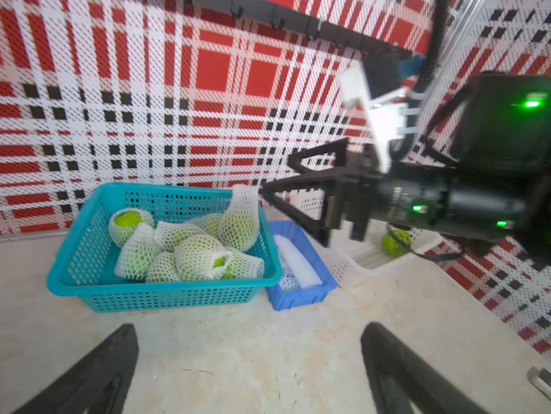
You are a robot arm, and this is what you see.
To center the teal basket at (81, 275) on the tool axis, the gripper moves 27.2 centimeters to the left and 17.7 centimeters down.
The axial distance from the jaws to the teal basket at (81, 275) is 22.5 centimeters.
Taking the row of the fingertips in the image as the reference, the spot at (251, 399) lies below it.
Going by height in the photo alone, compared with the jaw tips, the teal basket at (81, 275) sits higher.
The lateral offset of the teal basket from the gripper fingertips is 27.2 centimeters to the left.
